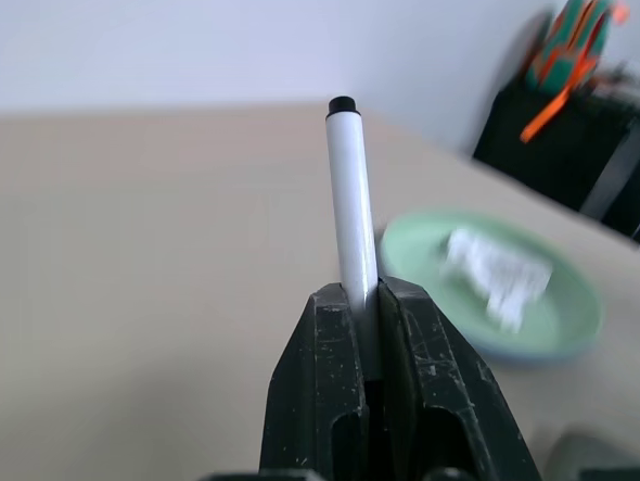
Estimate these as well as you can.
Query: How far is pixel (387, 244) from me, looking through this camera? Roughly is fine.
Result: 40 centimeters
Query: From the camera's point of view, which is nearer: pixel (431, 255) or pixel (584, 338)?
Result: Pixel (584, 338)
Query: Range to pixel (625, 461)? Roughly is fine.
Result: 27 centimeters
